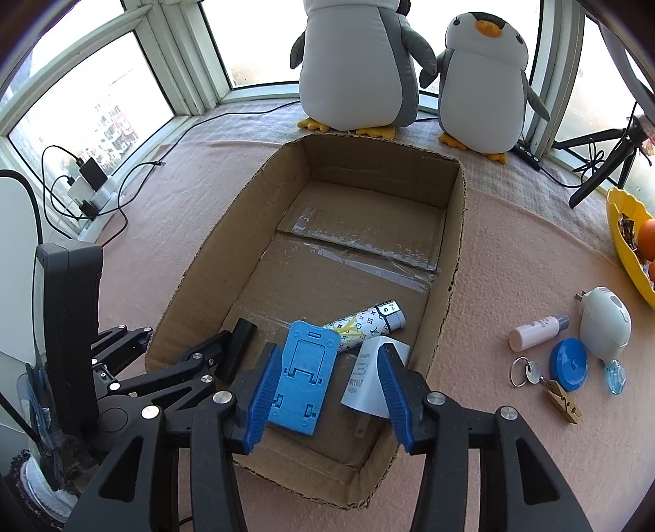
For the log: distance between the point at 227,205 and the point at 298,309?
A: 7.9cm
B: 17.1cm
B
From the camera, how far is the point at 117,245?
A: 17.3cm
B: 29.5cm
B
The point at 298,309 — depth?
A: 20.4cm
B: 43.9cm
A
